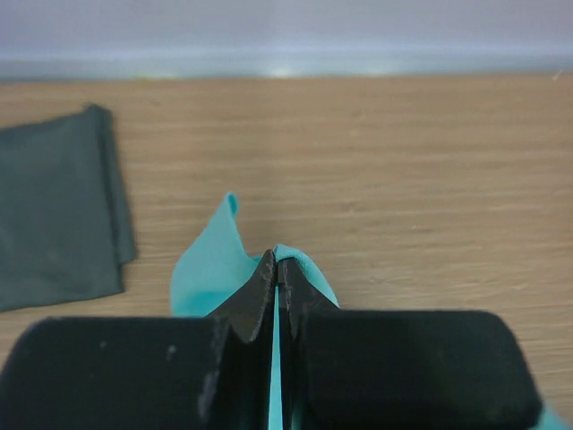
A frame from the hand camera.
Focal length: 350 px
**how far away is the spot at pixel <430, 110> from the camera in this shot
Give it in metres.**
0.44m or so.

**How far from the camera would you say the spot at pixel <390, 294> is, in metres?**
Approximately 0.39m.

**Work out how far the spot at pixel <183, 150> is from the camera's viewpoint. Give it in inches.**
Looks like 16in.

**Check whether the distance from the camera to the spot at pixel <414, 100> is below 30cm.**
no

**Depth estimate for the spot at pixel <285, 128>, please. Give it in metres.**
About 0.43m from the camera.

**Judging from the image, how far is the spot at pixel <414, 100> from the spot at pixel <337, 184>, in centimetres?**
That's roughly 15cm.

